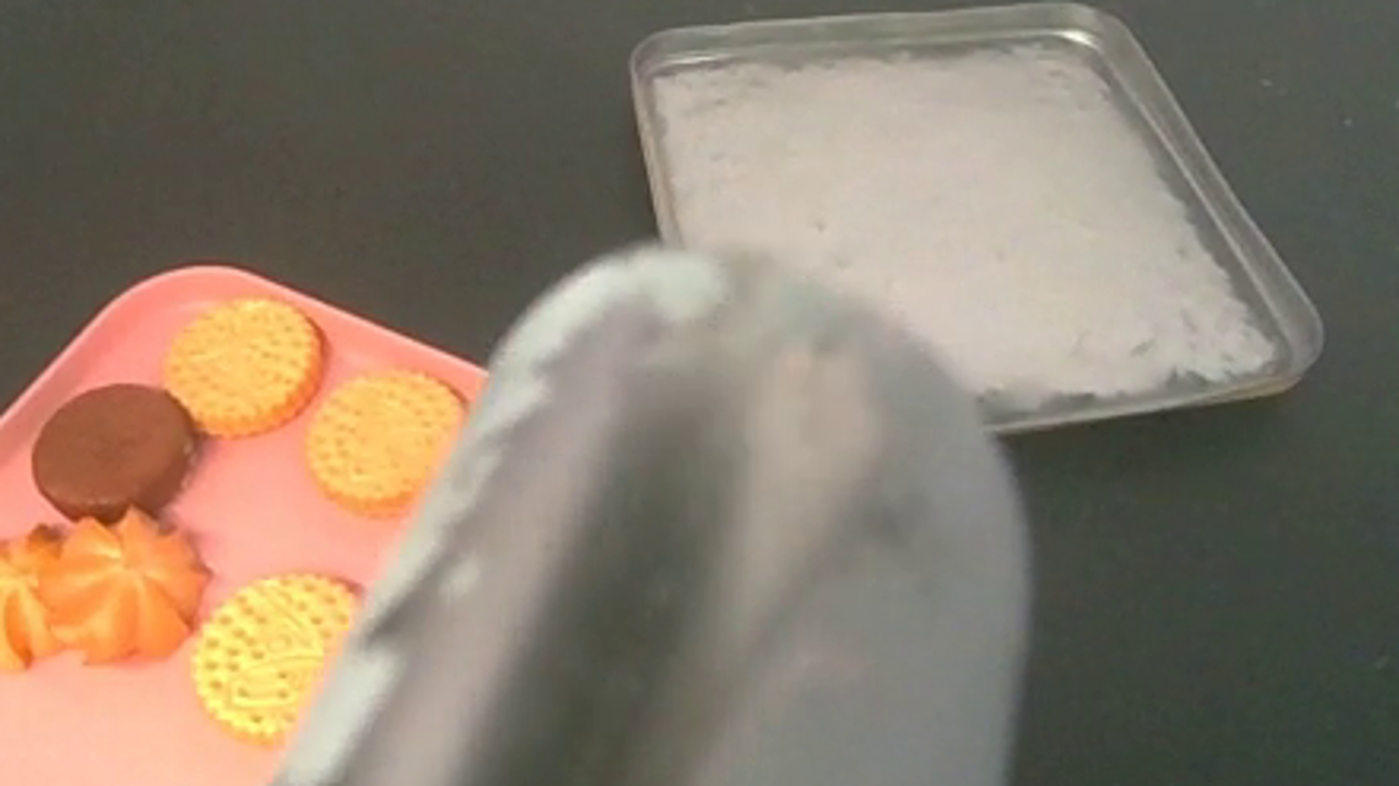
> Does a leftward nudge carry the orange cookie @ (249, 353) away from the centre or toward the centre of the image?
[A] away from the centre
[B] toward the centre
[A]
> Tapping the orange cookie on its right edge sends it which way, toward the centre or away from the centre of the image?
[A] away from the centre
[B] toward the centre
[A]
